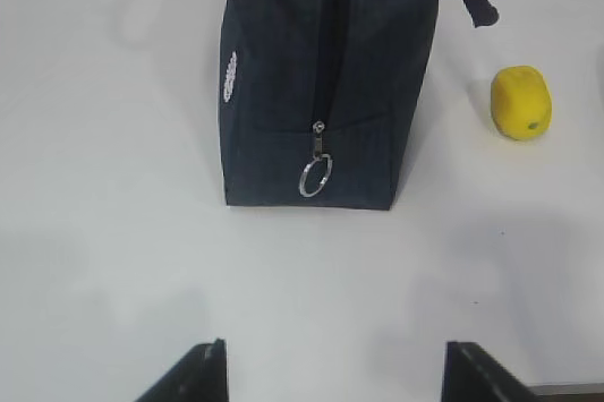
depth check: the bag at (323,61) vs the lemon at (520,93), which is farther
The lemon
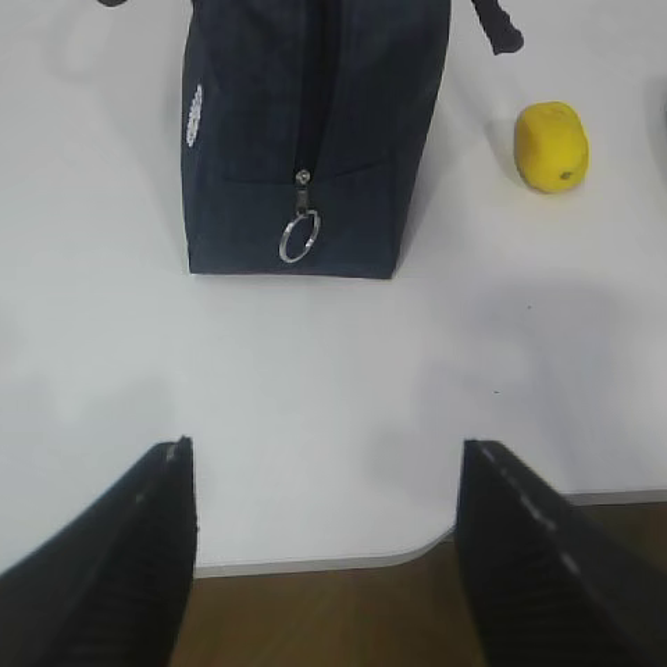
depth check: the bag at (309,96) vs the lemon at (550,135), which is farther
The lemon
